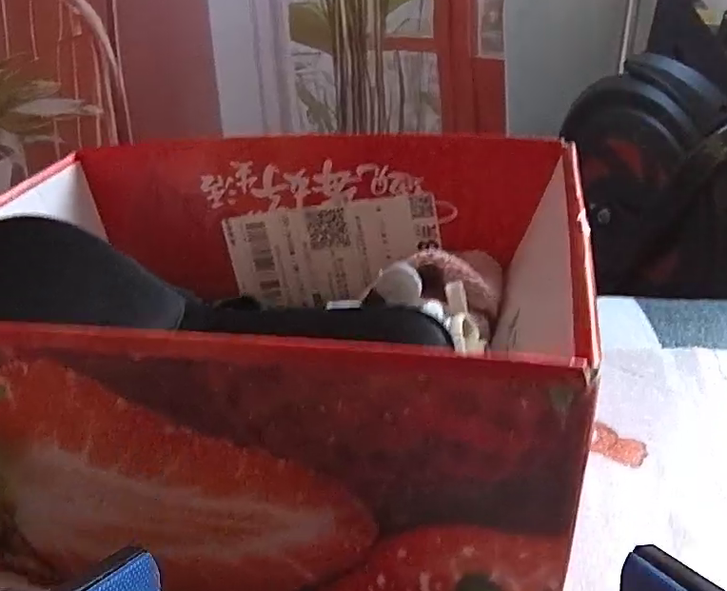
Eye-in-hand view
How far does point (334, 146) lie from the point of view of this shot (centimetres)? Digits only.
39.7

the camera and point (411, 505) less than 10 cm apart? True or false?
False

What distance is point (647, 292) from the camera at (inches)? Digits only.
43.4

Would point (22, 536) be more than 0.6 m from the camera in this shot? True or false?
False

